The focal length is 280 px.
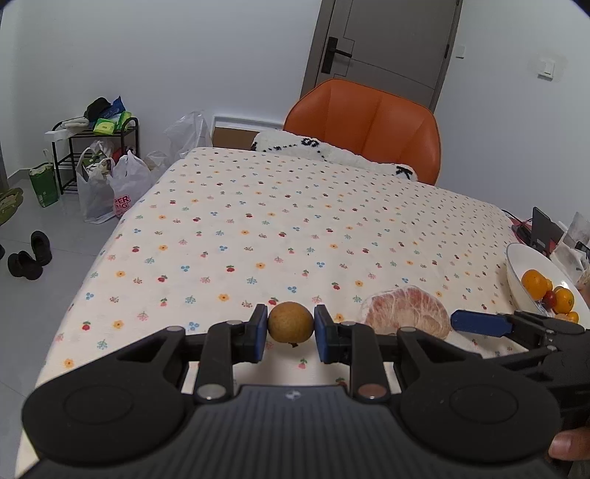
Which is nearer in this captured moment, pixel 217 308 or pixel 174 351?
pixel 174 351

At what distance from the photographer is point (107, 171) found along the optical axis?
1166 millimetres

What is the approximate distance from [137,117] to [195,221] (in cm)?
166.2

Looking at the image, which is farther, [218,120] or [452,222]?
[218,120]

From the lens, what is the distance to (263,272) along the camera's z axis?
0.749ft

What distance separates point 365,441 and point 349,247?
0.244m

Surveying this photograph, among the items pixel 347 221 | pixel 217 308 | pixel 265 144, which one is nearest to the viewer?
pixel 217 308

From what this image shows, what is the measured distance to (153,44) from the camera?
1.143 meters

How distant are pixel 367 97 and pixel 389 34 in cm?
98.4

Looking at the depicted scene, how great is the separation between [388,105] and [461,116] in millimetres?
906

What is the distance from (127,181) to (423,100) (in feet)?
5.976

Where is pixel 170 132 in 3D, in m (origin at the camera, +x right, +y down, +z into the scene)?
(-0.659, -0.614, 1.290)

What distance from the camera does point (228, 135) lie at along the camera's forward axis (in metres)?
1.491

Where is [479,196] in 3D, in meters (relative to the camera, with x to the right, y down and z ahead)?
(0.939, -0.250, 1.139)

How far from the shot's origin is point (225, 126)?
1478mm

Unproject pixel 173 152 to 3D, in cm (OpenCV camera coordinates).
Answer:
(-67.4, -53.2, 138.4)

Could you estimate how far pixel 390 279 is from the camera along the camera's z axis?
253 millimetres

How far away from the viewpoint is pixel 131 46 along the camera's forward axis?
1.118 m

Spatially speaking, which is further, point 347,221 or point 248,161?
point 248,161

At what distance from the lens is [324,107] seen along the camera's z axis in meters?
0.761

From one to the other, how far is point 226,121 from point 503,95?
5.169 ft

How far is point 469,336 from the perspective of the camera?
0.207 metres

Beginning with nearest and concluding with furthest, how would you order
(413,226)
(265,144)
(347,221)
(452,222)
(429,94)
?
1. (347,221)
2. (413,226)
3. (452,222)
4. (265,144)
5. (429,94)
